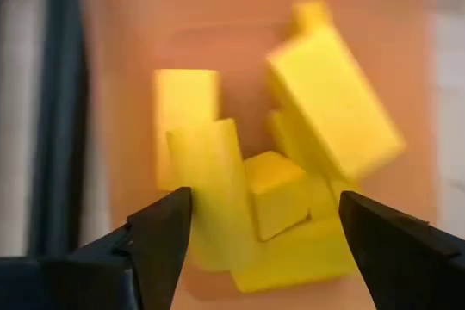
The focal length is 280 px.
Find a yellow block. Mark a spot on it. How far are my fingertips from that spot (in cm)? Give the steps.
Where the fingertips would meet: at (271, 207), depth ≈ 11.0 cm
Yellow block: at (206, 158), depth ≈ 11.0 cm
Ahead = object depth - fingertip depth = 11.0 - 11.0 = 0.0 cm
Right of the fingertips ≈ -2.6 cm
Down from the fingertips ≈ -1.9 cm
Total distance = √(ahead² + right² + down²) = √(0.0² + (-2.6)² + (-1.9)²) = 3.2 cm
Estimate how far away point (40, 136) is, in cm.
14.6
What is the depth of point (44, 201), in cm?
14.8
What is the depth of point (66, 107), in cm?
14.6
